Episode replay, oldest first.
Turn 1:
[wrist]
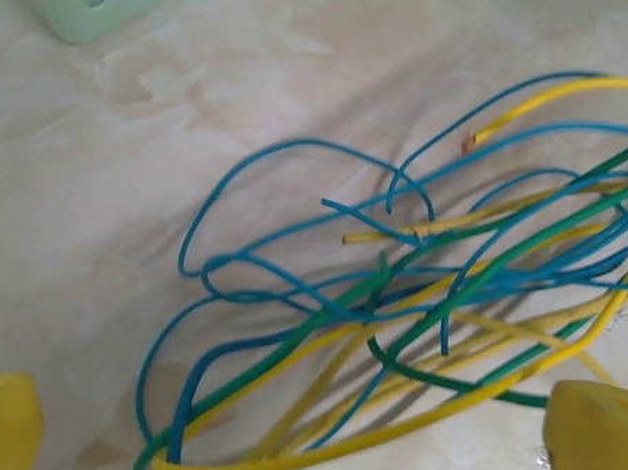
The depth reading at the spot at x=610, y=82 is 22.5 cm.
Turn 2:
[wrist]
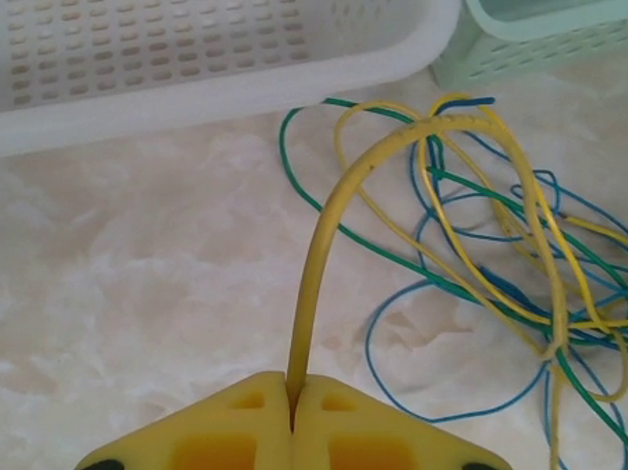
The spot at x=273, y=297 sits 28.9 cm from the camera.
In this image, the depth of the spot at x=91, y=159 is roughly 29.6 cm.
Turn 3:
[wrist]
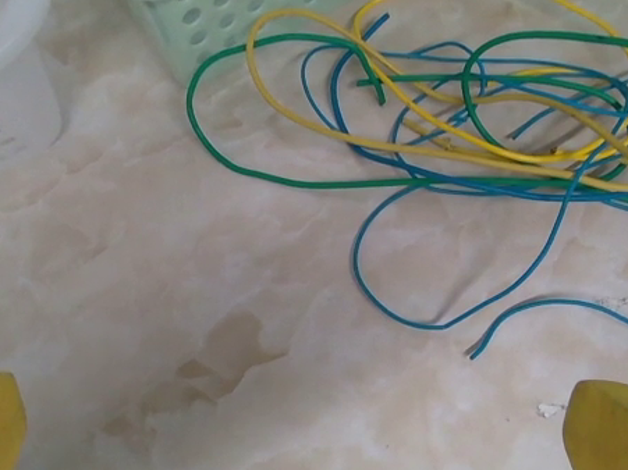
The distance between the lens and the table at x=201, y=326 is 23.3 cm.
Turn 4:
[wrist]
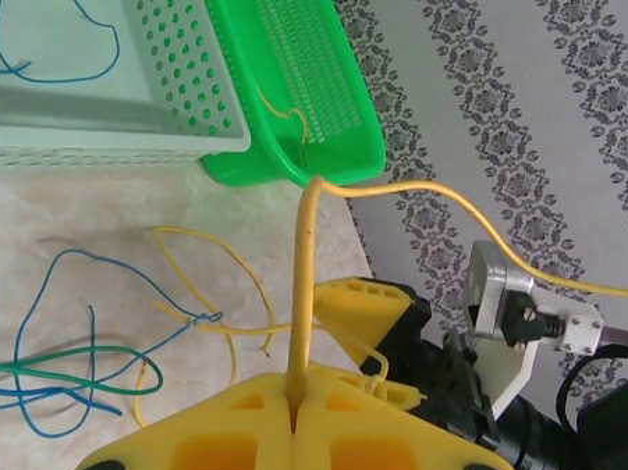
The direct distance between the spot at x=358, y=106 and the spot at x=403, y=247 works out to 23.9 cm.
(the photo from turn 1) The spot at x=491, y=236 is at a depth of 19.9 cm.
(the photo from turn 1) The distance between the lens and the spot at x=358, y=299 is 18.3 cm.
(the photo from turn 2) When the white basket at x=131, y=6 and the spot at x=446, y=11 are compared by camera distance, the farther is the white basket at x=131, y=6.
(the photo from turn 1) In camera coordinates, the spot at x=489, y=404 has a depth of 18.4 cm.
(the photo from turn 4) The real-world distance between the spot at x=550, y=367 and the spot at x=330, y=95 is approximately 44.5 cm.
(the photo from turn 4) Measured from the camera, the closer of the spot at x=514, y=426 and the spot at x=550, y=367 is the spot at x=514, y=426.
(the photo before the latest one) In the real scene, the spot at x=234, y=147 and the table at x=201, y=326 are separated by 8.5 cm, point to point.
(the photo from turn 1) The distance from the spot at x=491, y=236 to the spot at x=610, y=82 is 9.0 cm.
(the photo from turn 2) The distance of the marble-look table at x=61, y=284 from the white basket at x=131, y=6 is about 16.5 cm.
